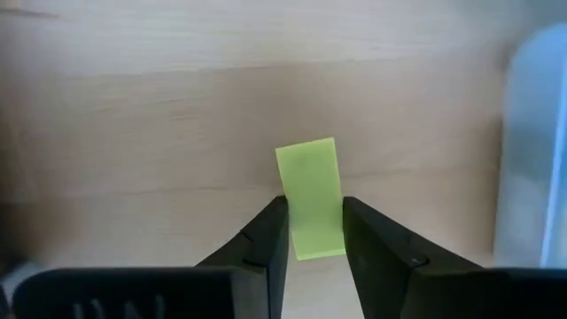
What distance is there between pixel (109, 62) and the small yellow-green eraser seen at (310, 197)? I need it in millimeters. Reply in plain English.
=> Going straight from pixel (109, 62) to the small yellow-green eraser seen at (310, 197) covers 89 mm.
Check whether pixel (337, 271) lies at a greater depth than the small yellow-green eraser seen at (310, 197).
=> Yep.
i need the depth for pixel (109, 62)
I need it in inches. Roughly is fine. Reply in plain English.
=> The camera is separated from pixel (109, 62) by 4 in.
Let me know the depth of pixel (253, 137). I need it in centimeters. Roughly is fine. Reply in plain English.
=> Pixel (253, 137) sits 12 cm from the camera.
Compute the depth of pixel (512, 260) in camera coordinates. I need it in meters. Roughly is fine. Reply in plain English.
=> From the viewpoint of this photo, pixel (512, 260) is 0.13 m away.
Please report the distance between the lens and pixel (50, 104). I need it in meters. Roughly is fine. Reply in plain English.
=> Looking through the camera, pixel (50, 104) is about 0.11 m away.
